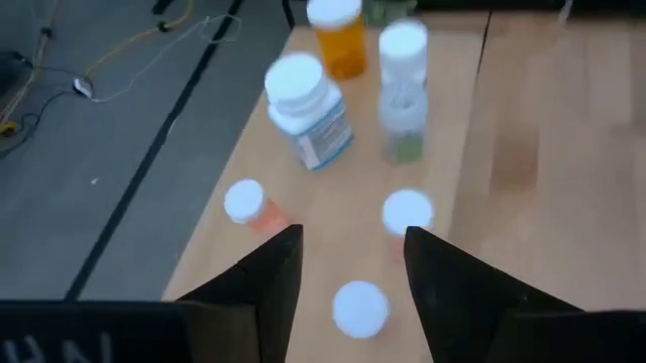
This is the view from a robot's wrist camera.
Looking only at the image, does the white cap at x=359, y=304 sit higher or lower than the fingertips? The white cap at x=359, y=304 is lower in the image.
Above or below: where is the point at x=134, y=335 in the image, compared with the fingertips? In the image, the point at x=134, y=335 is below the fingertips.
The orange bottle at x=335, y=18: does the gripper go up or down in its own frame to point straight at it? It's up in the gripper's frame.
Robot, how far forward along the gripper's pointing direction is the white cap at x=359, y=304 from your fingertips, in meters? 0.056 meters.
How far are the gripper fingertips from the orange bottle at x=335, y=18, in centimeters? 22.0 centimeters in a straight line.
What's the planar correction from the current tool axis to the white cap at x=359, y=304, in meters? You'd move 0.009 meters to the right and 0.072 meters down.
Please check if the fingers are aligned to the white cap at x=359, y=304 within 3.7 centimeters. no
